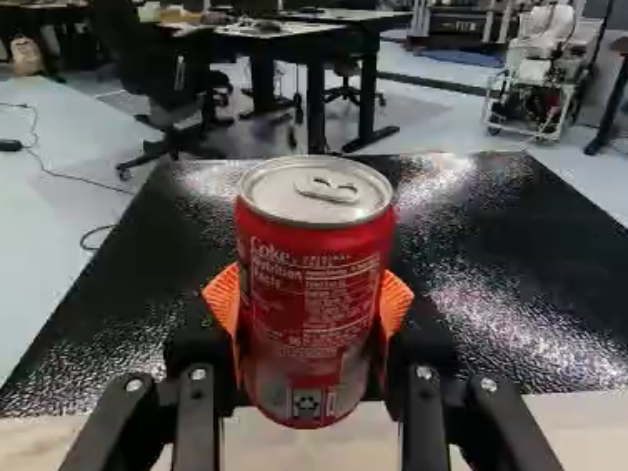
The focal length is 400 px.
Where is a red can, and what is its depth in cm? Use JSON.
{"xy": [314, 213], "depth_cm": 12.9}
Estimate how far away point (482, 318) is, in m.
0.268
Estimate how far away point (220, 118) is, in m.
3.083
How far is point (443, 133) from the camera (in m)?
2.847
